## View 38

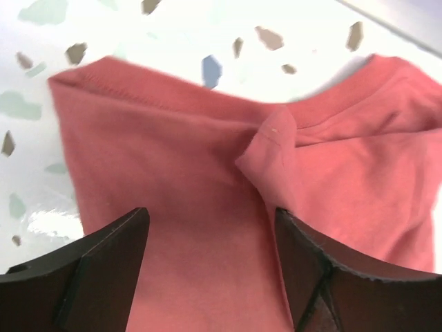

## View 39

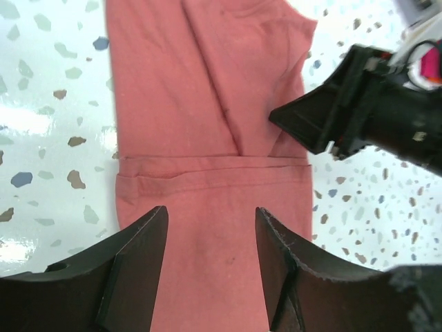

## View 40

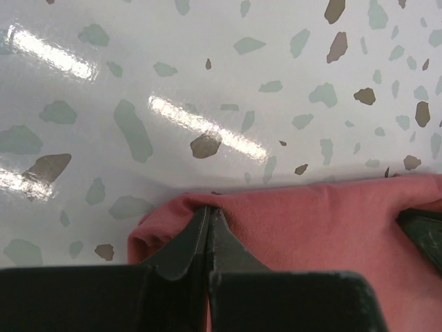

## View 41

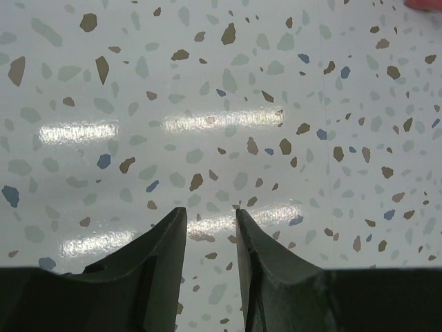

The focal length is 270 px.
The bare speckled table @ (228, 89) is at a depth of 294 mm.
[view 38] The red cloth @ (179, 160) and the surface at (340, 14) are 141 mm apart.
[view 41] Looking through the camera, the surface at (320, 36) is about 315 mm away.
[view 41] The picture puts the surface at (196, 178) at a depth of 291 mm.
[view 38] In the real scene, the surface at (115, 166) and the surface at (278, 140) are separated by 93 mm, point to point.
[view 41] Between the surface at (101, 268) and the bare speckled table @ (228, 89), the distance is 252 mm.
